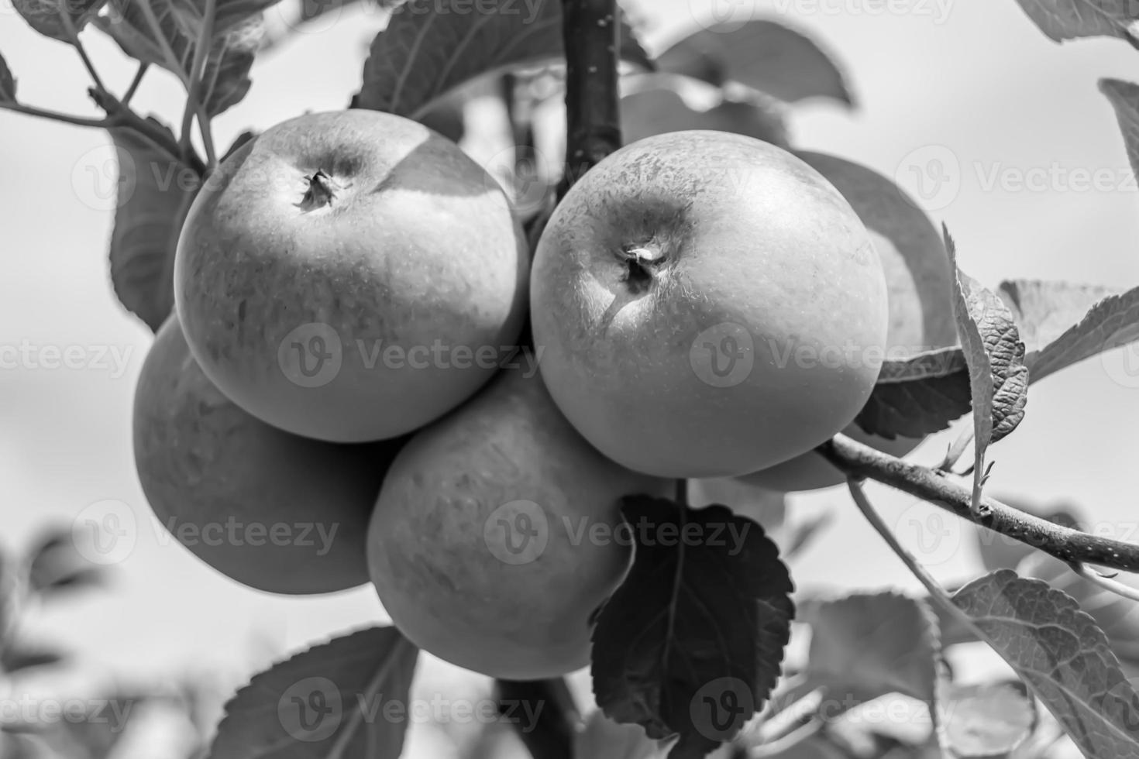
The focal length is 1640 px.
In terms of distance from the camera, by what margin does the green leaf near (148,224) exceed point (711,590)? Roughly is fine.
3 in
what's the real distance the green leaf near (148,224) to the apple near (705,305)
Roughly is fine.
8 in
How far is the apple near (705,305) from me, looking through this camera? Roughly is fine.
13 in
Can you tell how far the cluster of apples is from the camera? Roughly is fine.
14 in
